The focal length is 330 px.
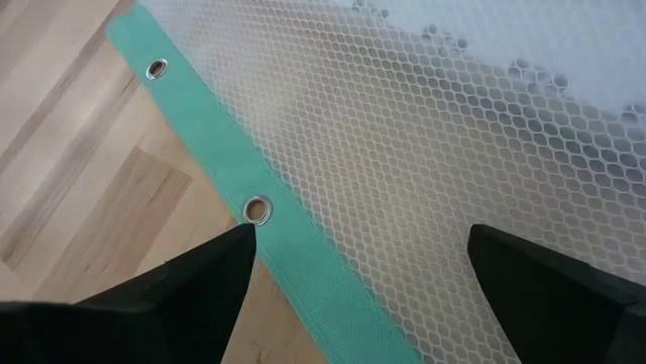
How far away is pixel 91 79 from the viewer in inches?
8.40

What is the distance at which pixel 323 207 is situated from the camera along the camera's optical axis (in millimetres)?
146

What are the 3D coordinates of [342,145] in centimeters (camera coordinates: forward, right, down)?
(15.5, 0.8, -1.9)

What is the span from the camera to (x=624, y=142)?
12.4cm

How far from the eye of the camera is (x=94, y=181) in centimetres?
18.4

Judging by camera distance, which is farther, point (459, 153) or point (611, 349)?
point (459, 153)

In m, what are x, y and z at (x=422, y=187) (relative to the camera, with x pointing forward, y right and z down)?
(0.140, 0.042, 0.001)

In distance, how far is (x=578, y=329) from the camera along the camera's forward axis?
6.2 centimetres

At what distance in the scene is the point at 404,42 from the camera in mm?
162

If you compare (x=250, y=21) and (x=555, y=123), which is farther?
(x=250, y=21)

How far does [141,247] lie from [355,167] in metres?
0.114

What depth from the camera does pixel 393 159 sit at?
146mm

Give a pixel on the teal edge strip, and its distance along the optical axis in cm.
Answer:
[227, 173], 16.3 cm

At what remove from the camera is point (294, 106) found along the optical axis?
16.8 cm

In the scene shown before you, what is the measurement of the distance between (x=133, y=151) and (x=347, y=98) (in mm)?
125

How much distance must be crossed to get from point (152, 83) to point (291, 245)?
0.437 feet

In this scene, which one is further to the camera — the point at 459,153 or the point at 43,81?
the point at 43,81

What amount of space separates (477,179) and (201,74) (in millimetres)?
158
